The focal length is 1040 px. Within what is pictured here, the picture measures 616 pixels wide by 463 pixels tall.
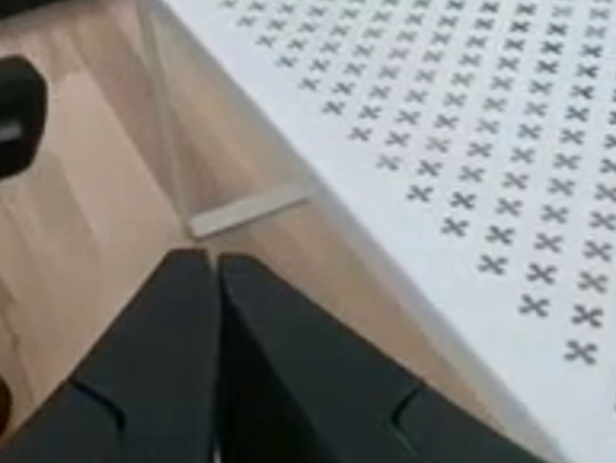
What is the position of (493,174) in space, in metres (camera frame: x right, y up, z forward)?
(0.048, 0.016, 0.294)

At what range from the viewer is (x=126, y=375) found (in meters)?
0.075

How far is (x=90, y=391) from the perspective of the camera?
0.238 ft

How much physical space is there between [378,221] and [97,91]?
38.6 cm

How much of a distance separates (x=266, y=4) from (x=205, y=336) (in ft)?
1.004

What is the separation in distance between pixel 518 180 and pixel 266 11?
126 millimetres

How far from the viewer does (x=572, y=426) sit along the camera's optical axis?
229 millimetres

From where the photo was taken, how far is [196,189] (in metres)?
0.546

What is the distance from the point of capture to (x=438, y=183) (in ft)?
0.957

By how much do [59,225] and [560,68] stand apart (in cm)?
29.3

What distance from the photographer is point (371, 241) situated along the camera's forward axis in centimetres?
28.0

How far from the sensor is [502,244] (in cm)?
27.2

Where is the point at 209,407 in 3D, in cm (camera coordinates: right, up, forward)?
(-0.7, -1.2, 7.3)

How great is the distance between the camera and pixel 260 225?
0.523 metres

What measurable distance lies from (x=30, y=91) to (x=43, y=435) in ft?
1.225

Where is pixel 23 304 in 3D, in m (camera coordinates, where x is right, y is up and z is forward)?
(-0.136, -0.036, 0.489)

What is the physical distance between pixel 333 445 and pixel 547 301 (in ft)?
0.642

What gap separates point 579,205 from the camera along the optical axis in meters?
0.281
